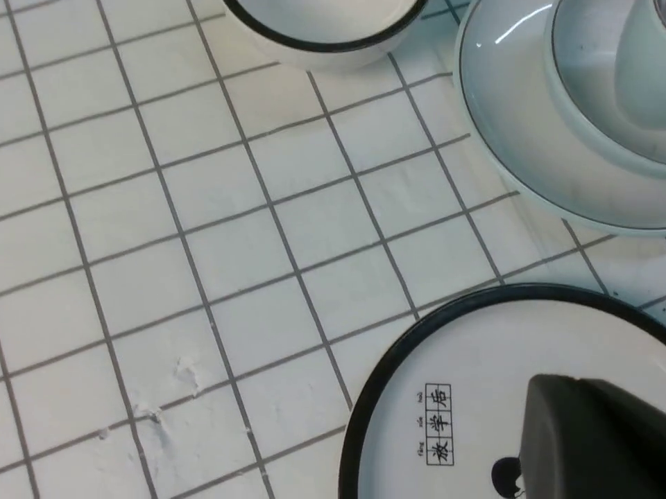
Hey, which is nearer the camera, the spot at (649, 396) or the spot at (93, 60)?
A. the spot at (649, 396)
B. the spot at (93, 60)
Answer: A. the spot at (649, 396)
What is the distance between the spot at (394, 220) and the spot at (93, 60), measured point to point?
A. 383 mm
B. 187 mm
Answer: B. 187 mm
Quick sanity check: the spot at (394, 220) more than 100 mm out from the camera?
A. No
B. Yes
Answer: B. Yes
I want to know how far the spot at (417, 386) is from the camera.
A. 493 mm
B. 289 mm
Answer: B. 289 mm
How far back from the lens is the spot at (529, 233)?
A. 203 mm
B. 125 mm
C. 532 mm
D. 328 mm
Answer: D. 328 mm
